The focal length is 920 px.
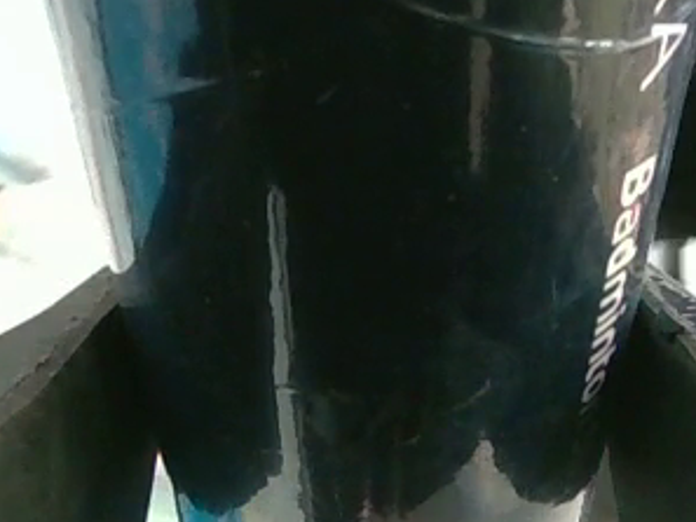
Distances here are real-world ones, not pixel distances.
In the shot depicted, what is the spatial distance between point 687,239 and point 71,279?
259 mm

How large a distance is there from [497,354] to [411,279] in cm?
1.5

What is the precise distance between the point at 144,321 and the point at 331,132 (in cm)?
3.9

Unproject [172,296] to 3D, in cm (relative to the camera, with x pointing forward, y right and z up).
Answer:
(9.2, -1.7, -0.3)

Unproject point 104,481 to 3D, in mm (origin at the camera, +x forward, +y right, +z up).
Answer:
(109, -28, -25)

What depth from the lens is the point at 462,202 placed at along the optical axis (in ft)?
0.250

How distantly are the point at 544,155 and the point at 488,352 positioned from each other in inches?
0.88

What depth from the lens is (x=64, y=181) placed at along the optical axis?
460mm

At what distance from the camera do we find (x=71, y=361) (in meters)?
0.098

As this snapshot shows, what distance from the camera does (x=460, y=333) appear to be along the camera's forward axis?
0.283 feet

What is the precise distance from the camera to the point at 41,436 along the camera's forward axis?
0.296 ft

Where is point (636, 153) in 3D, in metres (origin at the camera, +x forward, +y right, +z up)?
(0.082, 0.026, 0.010)

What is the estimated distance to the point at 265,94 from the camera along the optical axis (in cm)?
7.0

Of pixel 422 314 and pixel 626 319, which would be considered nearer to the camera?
pixel 422 314

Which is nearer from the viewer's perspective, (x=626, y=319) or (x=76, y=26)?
(x=76, y=26)

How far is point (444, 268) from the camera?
8.1 centimetres

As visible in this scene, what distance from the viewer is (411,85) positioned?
6.8 centimetres

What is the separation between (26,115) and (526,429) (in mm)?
421

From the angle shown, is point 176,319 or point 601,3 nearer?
point 601,3

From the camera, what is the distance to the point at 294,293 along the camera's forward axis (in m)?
0.083
